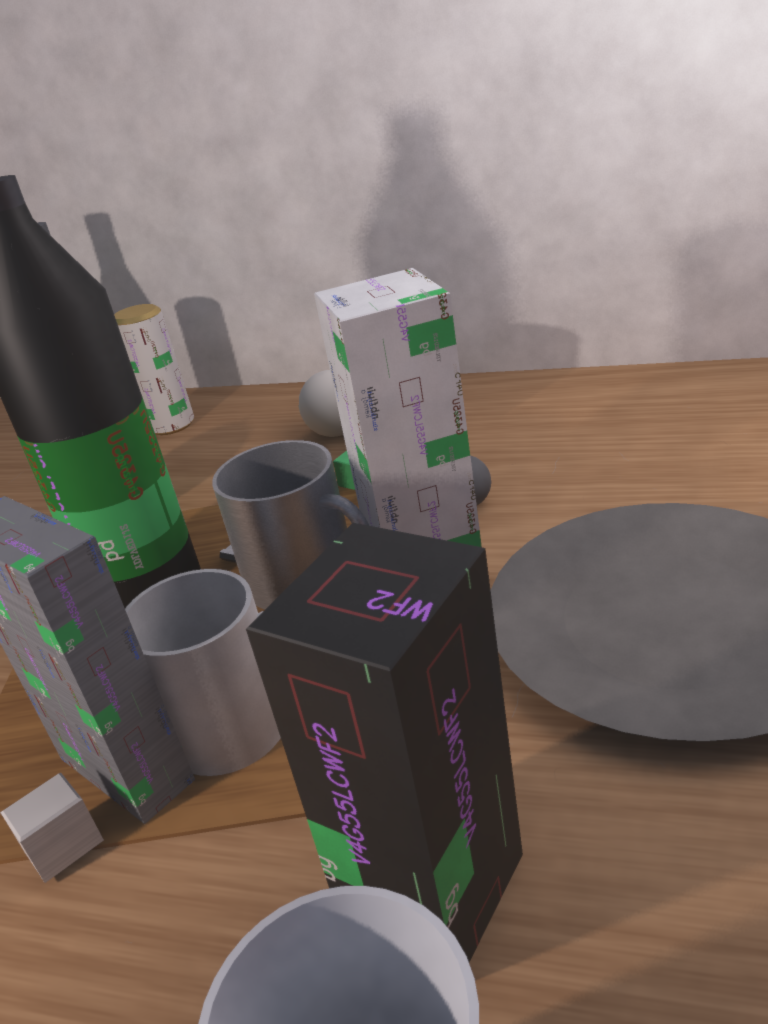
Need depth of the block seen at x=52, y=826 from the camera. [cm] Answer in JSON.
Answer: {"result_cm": 43.8}
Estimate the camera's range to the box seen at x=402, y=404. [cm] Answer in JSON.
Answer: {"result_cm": 52.6}
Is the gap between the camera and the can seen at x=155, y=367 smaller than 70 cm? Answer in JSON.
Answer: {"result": false}
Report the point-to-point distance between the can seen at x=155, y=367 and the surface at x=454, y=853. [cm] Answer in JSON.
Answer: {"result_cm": 67.4}
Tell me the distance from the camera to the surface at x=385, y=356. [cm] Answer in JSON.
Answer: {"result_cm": 50.7}
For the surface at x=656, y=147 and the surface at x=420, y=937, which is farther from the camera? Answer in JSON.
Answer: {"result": "surface at x=656, y=147"}
